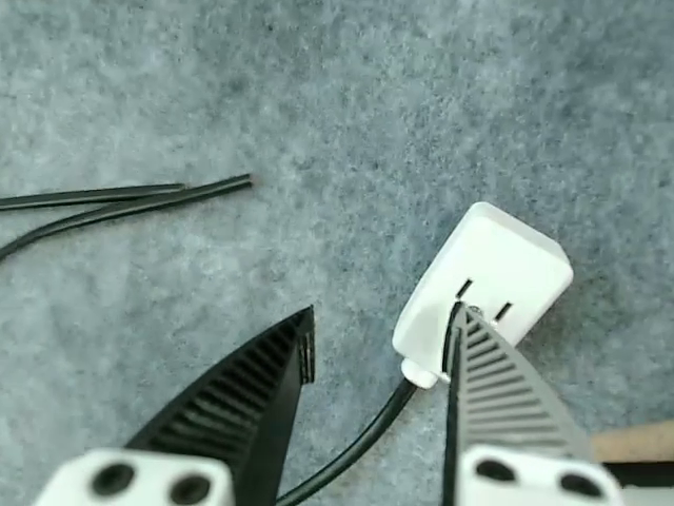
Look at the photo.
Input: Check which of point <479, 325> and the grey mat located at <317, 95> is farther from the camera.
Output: The grey mat located at <317, 95>.
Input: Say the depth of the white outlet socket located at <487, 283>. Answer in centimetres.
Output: 12.6 cm.
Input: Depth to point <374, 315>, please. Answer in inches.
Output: 6.2 in.
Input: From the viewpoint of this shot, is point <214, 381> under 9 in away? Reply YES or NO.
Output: YES.
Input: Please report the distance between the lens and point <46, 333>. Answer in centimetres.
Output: 18.1 cm.
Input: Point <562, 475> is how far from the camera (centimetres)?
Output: 7.3 cm.
